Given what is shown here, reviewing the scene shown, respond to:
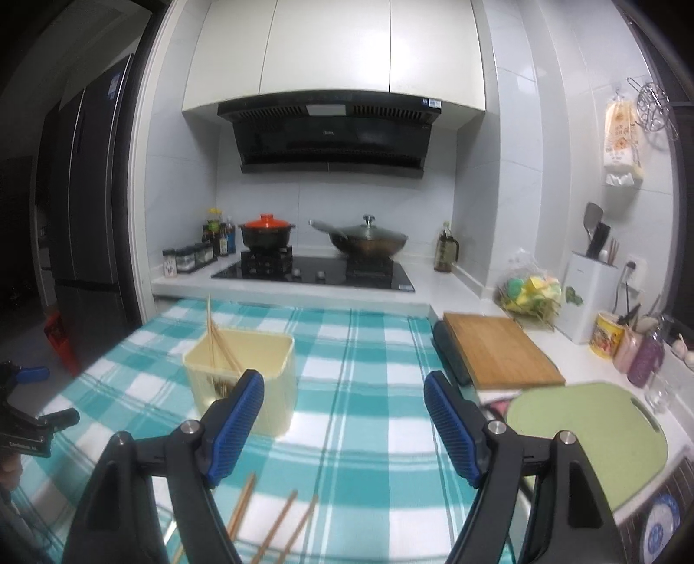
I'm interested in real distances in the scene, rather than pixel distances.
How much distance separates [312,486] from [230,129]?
1.556 metres

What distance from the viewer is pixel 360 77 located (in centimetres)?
72.2

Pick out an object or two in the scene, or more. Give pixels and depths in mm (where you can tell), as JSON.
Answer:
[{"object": "green board", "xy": [594, 438]}, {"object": "wooden cutting board", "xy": [499, 351], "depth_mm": 486}, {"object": "bin", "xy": [276, 394], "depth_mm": 344}]

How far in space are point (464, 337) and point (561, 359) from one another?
28.9 centimetres

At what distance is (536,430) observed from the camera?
27.8cm

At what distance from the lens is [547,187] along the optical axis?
664mm

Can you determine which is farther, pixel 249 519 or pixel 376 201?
pixel 376 201

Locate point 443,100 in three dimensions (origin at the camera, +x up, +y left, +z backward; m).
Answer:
(0.740, -0.373, -0.729)

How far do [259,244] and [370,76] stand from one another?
0.799m

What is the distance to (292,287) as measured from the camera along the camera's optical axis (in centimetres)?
87.2

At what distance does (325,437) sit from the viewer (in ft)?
1.254

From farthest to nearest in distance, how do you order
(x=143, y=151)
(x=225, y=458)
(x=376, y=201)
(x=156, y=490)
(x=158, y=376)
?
(x=376, y=201)
(x=143, y=151)
(x=158, y=376)
(x=156, y=490)
(x=225, y=458)

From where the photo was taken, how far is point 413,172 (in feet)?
3.633

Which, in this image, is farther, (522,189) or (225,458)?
(522,189)

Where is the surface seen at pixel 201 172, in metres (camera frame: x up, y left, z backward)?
(0.636, 0.700, -1.077)

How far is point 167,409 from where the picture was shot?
0.380 metres

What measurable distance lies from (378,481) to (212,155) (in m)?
1.501

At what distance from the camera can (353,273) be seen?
102.7 centimetres
